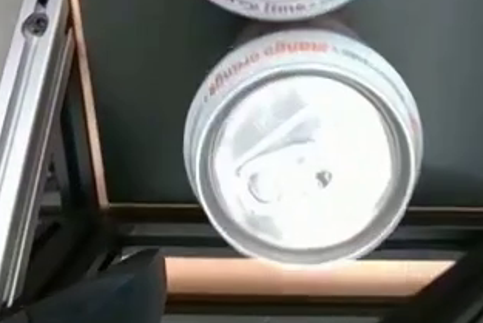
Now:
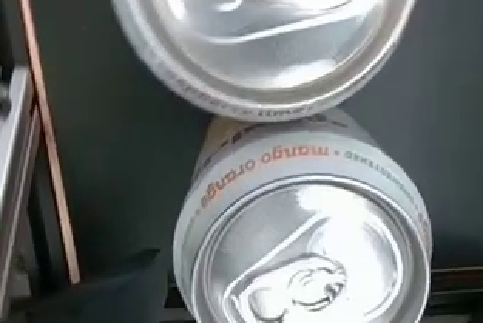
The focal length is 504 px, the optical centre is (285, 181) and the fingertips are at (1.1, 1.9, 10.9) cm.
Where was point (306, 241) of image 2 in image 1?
[300, 129]
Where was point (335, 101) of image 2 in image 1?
out of view
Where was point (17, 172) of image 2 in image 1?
[51, 87]
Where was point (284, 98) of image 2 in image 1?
out of view
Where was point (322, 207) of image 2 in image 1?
[317, 97]
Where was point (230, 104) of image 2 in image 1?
out of view
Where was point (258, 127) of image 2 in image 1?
[268, 30]
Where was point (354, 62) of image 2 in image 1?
out of view
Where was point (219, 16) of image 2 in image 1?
out of view
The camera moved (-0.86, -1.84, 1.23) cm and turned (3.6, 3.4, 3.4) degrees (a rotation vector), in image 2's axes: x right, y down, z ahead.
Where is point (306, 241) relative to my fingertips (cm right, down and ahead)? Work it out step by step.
Match in image 1: (300, 129)
Lens distortion: small
With the camera's turn undone = (300, 129) rotated by (-3.6, -3.4, -3.4) degrees = (268, 161)
Shift in y = 161 - 241 = -80 px
Pixels from centre = 161 - 181 = -20 px
Depth = (focal length * move down - pixels from centre * move ahead) / shift = (504 * (-1.84) - (-20) * 1.23) / (-80) = (-927.36 - (-24.6)) / (-80) = -902.76 / (-80) = 11.3 cm
Right of the camera = (x - centre x) * depth / focal length = (306 - 285) * 11.3 / 504 = 0.5 cm
Down from the camera = (y - centre y) * depth / focal length = (241 - 181) * 11.3 / 504 = 1.3 cm
Offset = (right, down, depth) - fingertips = (0.5, 1.3, 11.3) - (1.1, 1.9, 10.9) = (-0.6, -0.6, 0.4) cm
Between the fingers? maybe
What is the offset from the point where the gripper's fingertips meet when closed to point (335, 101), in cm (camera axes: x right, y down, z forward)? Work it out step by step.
Match in image 1: out of view, so can't triangulate
Depth ≈ 10.9 cm
Right of the camera = (x - centre x) * depth / focal length = (335 - 285) * 10.9 / 504 = 1.1 cm
Down from the camera = (y - centre y) * depth / focal length = (101 - 181) * 10.9 / 504 = -1.7 cm
Offset = (right, down, depth) - fingertips = (1.1, -1.7, 10.9) - (1.1, 1.9, 10.9) = (0.0, -3.6, 0.0) cm
Between the fingers? no
